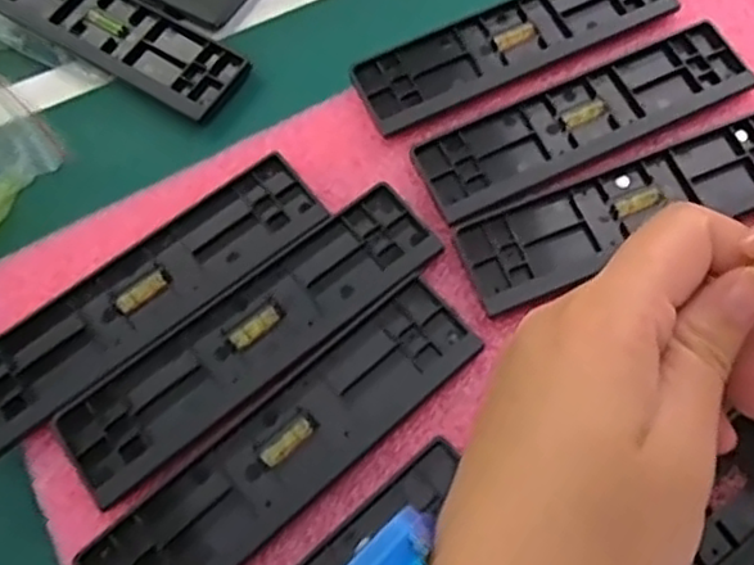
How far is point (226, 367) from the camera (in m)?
0.328
